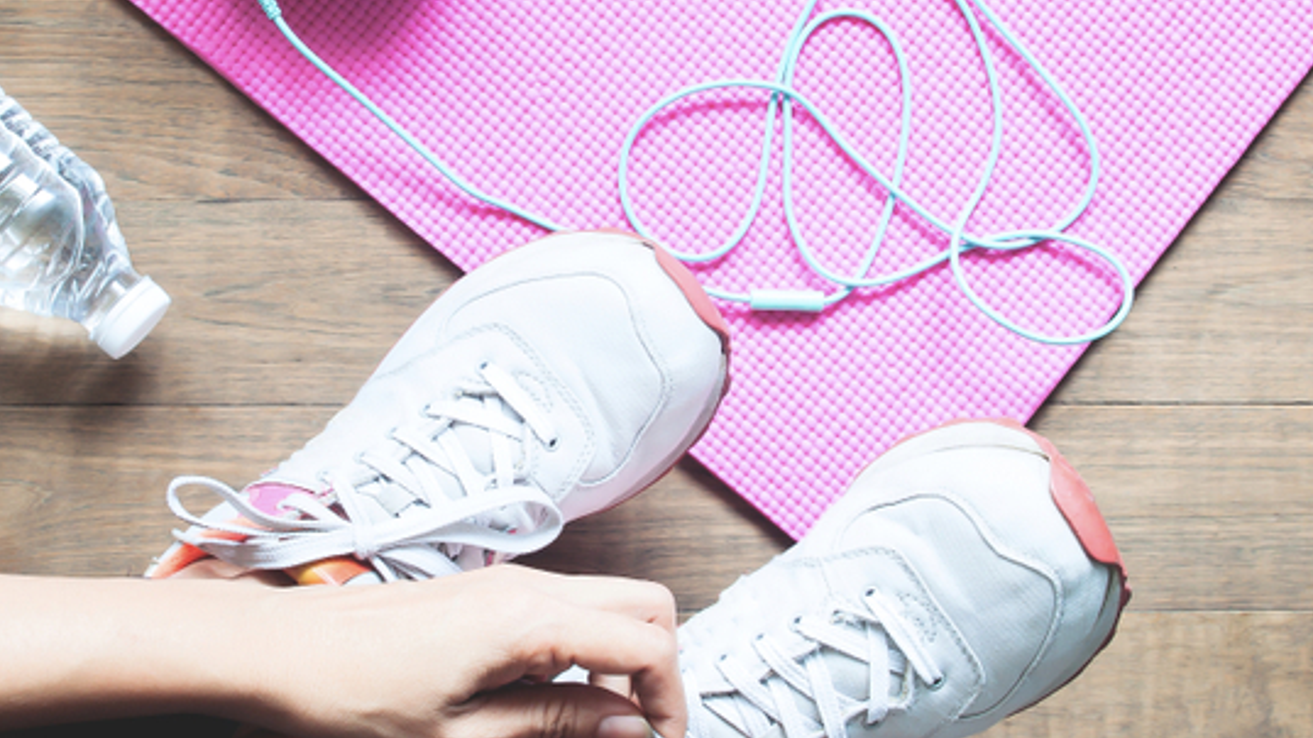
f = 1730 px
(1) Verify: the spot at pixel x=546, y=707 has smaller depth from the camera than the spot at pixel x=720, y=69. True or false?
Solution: True
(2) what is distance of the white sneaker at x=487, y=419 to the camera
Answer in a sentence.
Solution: It's roughly 62.7 cm from the lens.
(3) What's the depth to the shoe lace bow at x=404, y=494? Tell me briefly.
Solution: Close to 61.7 cm.
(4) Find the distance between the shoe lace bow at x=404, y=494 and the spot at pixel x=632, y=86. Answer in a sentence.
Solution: It comes to 17.7 cm.
